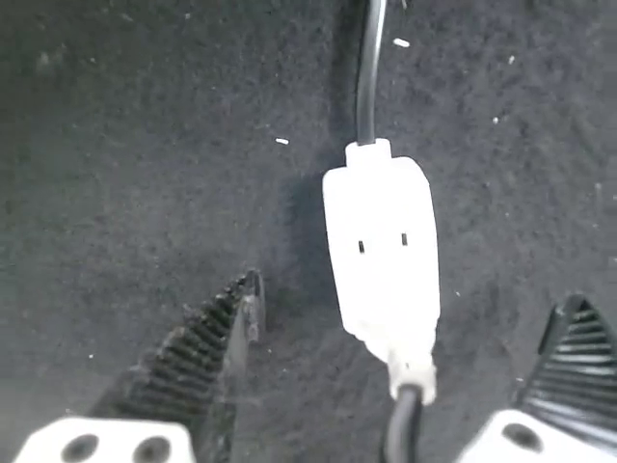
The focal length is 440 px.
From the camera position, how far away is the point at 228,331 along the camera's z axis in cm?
10.4

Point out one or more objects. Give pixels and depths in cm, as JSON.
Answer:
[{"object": "corded socket", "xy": [381, 241], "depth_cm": 11.8}]

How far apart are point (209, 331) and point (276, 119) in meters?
0.059

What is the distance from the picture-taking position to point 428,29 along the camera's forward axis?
0.114m

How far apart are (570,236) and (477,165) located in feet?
0.145

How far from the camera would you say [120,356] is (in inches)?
6.11

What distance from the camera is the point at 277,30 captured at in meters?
0.111

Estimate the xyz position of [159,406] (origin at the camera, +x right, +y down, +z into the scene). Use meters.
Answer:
(-0.027, 0.034, 0.082)

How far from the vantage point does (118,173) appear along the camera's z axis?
4.92 inches

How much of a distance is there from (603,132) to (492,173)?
3.4cm

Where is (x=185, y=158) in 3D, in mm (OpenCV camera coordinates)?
(-33, -19, 125)

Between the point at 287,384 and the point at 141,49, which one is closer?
the point at 141,49

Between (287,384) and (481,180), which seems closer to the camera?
(481,180)

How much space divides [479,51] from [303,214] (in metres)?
0.066

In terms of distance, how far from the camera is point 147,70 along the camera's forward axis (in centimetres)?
11.3

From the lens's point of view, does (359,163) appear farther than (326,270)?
No

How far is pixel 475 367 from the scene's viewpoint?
17.0cm

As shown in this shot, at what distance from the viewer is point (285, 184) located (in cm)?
13.0
